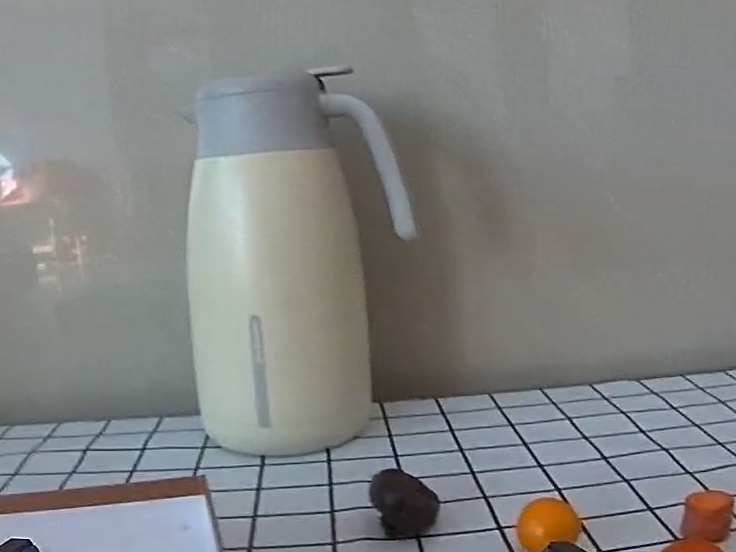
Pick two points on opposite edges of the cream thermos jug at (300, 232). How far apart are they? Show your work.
Real size ≈ 27.0 cm
Edge pixels: (300, 73), (300, 452)
Apparent size = 452 - 73 = 379 px
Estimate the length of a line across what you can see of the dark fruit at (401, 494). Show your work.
Real size ≈ 4.1 cm
Edge pixels: (388, 468), (421, 533)
Apparent size = √((421 - 388)² + (533 - 468)²) = 73 px
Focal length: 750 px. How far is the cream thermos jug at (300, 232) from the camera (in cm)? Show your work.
Depth = focal length · real size / apparent size = 750 · 27.0 / 379 = 53.4 cm
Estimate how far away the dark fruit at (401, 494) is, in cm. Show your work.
Depth = focal length · real size / apparent size = 750 · 4.1 / 73 = 42.1 cm
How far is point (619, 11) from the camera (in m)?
0.587
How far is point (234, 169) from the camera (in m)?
0.505
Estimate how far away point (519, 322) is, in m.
0.658
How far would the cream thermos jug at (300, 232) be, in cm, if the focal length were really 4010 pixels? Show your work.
Depth = focal length · real size / apparent size = 4010 · 27.0 / 379 = 285.7 cm
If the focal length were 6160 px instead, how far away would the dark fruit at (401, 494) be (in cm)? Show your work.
Depth = focal length · real size / apparent size = 6160 · 4.1 / 73 = 346.0 cm
